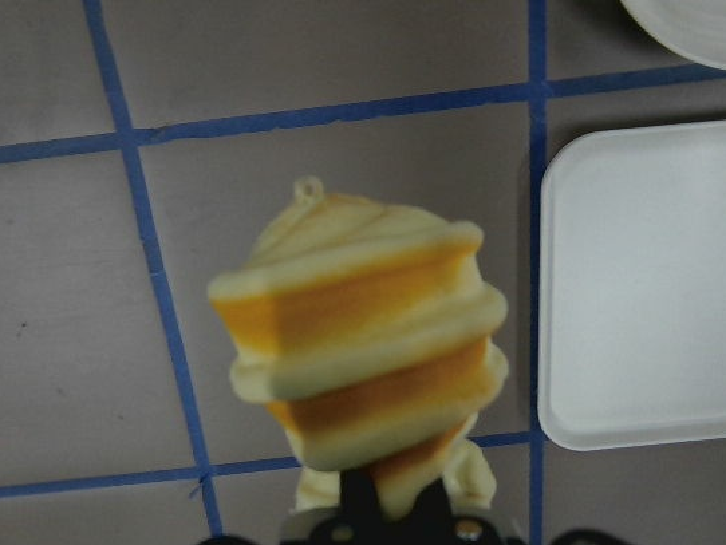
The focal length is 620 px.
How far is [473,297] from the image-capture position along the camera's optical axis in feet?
0.42

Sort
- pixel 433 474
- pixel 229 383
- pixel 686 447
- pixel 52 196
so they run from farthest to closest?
1. pixel 686 447
2. pixel 229 383
3. pixel 52 196
4. pixel 433 474

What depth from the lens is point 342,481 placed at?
0.14m

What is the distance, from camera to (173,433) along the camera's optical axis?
0.43m

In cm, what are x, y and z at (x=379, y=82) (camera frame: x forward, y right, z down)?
(35.0, 0.9, -10.7)

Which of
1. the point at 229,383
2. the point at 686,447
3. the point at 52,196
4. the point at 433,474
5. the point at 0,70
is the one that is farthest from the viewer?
the point at 686,447

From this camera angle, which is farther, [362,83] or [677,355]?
[677,355]

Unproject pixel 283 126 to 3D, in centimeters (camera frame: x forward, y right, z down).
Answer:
(35.6, -4.6, -8.4)

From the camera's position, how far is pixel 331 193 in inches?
15.00

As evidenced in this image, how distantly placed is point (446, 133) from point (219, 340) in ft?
0.64

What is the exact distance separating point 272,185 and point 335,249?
0.26m

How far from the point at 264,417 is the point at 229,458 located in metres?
0.04

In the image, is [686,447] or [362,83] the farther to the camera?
[686,447]

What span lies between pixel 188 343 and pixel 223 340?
23mm

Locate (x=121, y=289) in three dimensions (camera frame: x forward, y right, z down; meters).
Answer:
(0.389, -0.153, 0.011)

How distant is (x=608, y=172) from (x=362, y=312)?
0.985ft

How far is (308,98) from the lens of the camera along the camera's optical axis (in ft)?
1.15

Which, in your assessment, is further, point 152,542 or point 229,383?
point 152,542

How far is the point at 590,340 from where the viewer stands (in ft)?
1.38

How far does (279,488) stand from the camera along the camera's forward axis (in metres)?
0.46

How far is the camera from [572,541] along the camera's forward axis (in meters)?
0.11

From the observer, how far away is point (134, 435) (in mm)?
431

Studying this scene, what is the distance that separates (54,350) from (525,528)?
364 mm
